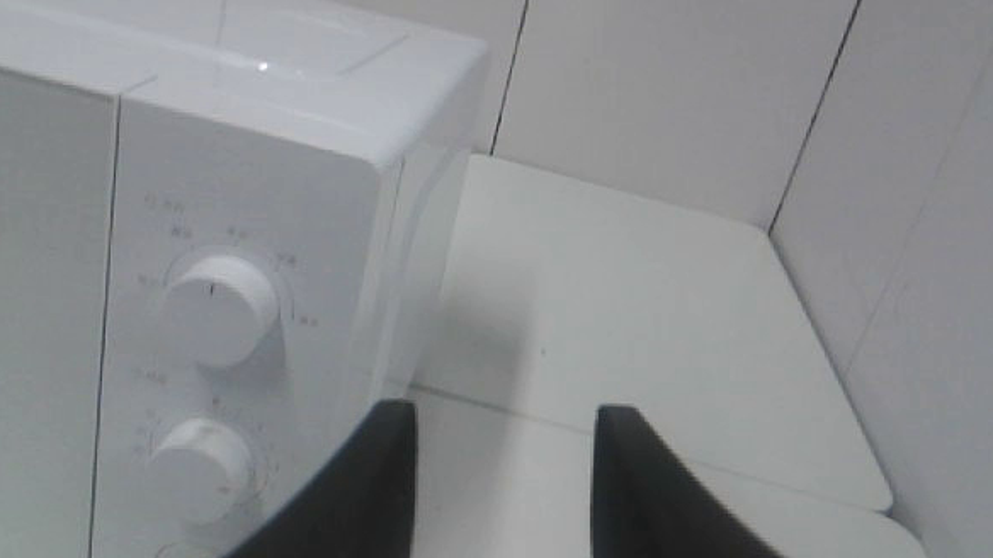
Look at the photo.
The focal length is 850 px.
The timer knob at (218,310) won't move. To reach it, does the white microwave at (215,162) go up or down in the image? -> down
To widen the gripper's gap from the timer knob, is a move to the left or to the right needed? -> right
Which way do you shift the gripper sideways to widen the gap between it and the white microwave at (215,162)? -> right
